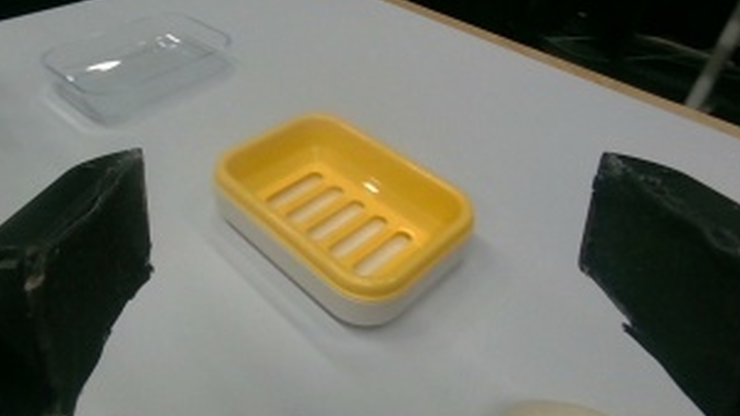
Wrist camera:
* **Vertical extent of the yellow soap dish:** 3.7 centimeters
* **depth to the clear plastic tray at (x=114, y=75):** 45.0 centimeters
